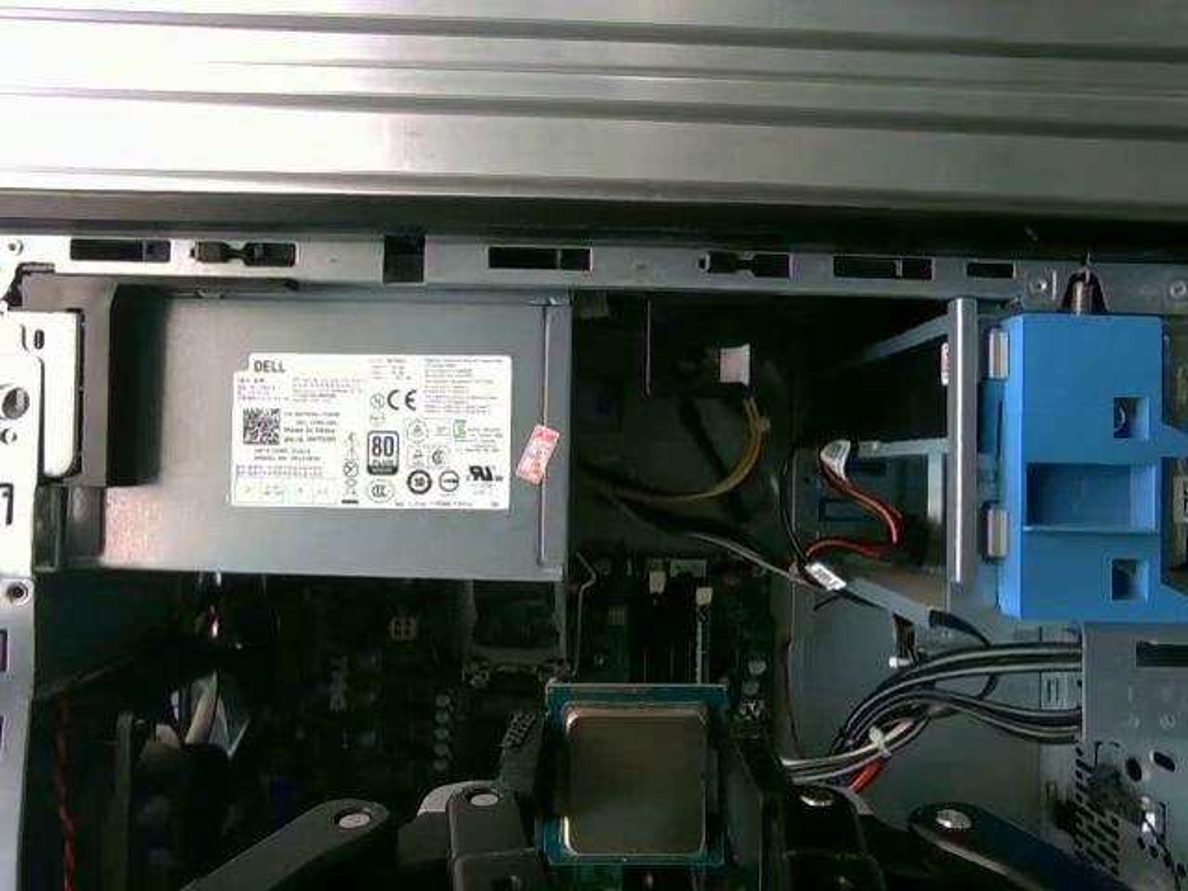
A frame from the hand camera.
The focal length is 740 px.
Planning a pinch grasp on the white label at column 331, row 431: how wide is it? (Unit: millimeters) 42
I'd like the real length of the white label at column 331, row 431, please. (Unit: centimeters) 7.7
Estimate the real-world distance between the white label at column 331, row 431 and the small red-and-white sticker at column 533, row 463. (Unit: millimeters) 57
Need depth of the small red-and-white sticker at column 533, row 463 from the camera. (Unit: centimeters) 20.4
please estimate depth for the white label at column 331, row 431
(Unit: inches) 8.0
